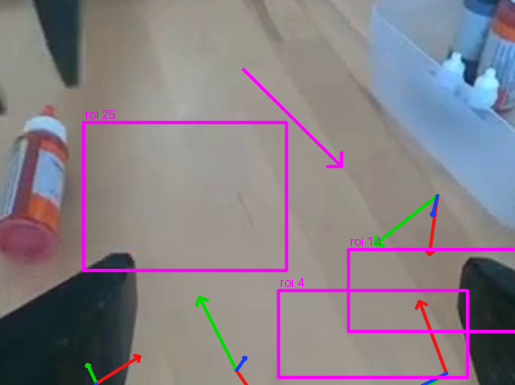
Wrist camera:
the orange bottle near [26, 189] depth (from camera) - 34.9 cm
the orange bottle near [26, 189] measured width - 3.1 cm
